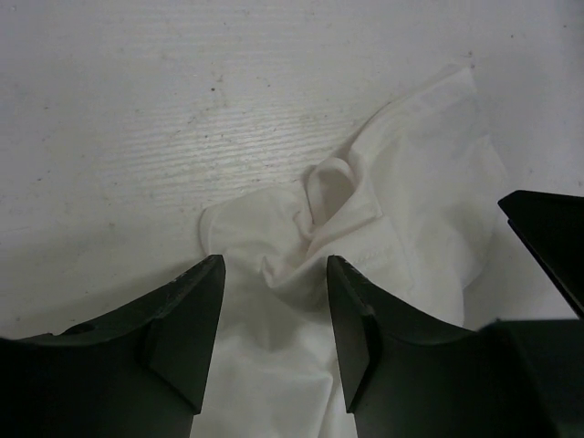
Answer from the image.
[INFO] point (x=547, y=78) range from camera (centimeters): 26
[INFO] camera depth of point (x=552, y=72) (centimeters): 26
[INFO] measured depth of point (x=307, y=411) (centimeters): 19
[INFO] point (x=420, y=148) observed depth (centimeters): 22
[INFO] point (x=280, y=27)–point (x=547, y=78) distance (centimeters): 21
